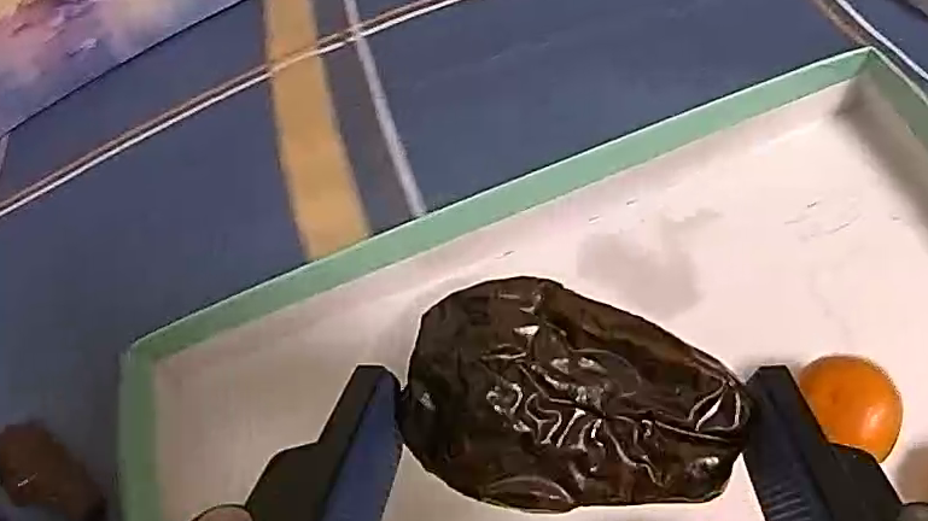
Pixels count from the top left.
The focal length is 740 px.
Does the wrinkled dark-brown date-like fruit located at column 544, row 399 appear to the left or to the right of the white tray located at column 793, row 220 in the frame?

left

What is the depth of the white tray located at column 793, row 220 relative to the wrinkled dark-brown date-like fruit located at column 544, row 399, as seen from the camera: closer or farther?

farther

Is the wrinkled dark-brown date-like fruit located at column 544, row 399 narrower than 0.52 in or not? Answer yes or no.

no

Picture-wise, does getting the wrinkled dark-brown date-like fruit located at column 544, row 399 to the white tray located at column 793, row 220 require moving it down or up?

up

